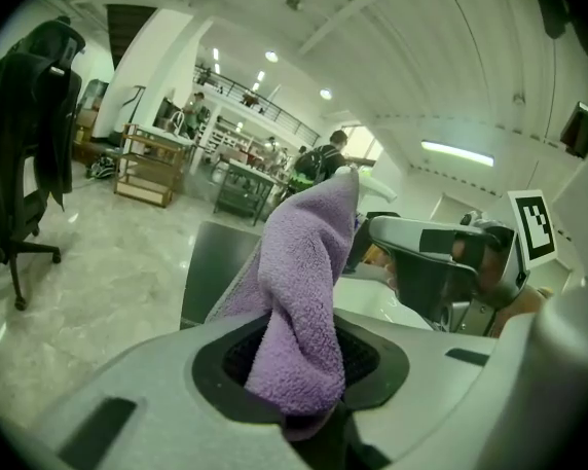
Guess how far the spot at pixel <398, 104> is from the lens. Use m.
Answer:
1.773
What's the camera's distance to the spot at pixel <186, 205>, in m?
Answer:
1.841
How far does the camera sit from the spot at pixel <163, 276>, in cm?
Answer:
87.3
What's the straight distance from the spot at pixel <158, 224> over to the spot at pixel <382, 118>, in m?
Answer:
3.877
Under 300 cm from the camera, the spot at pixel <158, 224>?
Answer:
Yep.
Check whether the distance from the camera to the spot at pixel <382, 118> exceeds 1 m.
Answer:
Yep.
